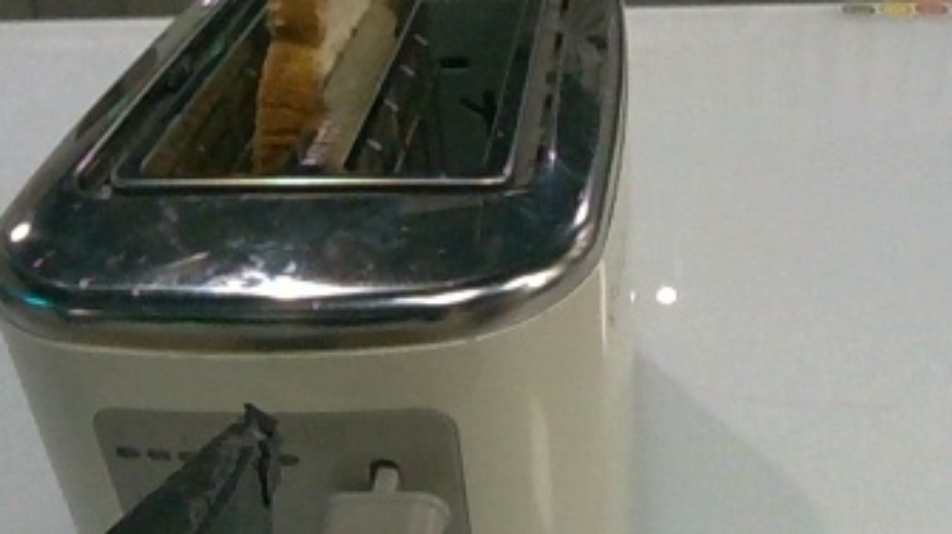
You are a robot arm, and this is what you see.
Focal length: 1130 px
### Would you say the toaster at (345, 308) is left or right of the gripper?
left

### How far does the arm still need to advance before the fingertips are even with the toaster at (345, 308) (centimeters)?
about 11.8 centimeters

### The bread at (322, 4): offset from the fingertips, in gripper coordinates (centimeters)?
left: 8.7 centimeters / down: 4.8 centimeters / forward: 22.4 centimeters

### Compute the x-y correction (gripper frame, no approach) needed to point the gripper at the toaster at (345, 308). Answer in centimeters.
left: 6.3 centimeters / down: 7.5 centimeters

